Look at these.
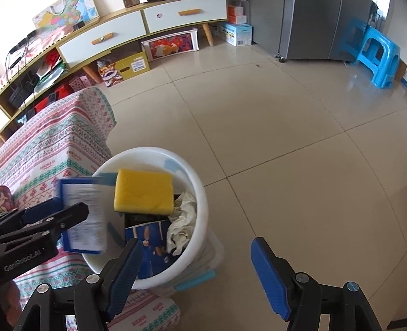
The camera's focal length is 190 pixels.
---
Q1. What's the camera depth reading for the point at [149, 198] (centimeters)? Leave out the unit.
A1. 25.4

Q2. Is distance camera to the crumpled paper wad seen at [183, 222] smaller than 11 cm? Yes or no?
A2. no

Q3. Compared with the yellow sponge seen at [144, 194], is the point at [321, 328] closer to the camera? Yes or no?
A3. no

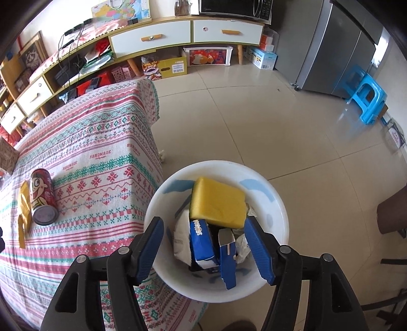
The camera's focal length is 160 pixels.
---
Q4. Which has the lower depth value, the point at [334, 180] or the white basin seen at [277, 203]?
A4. white basin seen at [277, 203]

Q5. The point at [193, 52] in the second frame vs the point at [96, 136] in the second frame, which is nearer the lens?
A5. point at [96, 136] in the second frame

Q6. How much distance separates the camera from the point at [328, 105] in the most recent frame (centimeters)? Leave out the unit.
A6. 82.7

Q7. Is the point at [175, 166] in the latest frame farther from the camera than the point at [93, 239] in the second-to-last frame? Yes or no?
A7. yes

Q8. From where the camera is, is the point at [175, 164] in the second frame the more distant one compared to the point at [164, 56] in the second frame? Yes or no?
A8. no

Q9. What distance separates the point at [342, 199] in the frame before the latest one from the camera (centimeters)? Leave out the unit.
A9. 50.6

